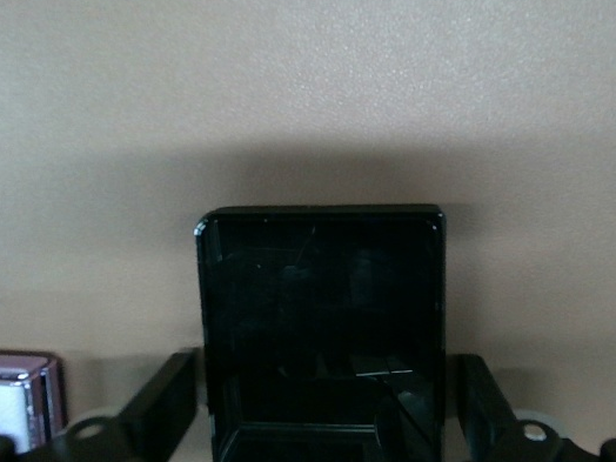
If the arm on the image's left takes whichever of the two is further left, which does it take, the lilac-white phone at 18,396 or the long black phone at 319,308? The lilac-white phone.
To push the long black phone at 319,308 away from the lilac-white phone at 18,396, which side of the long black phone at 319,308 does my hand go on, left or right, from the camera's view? Left.
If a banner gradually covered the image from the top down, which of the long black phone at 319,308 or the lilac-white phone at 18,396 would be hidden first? The long black phone.
